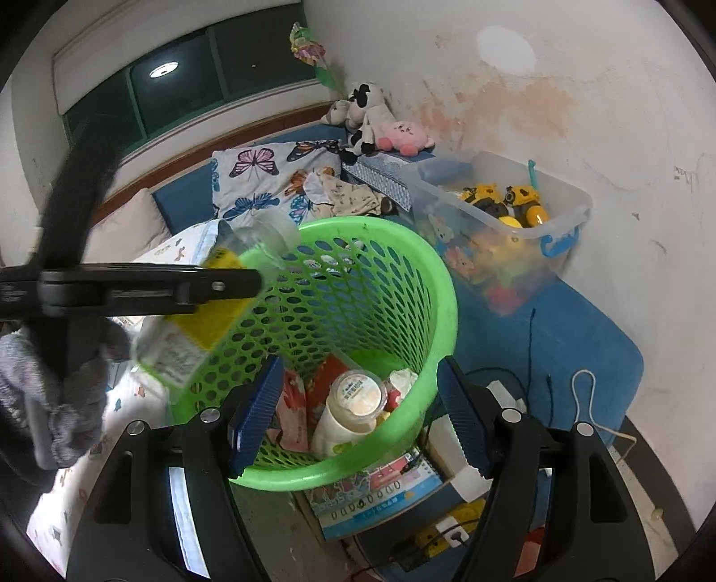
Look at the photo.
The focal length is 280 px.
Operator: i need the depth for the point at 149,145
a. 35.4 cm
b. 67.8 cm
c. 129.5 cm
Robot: c
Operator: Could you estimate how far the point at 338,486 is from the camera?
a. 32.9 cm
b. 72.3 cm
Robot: a
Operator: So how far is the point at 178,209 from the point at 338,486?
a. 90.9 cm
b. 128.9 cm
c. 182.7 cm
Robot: b
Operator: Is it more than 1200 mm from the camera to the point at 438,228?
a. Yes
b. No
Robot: b
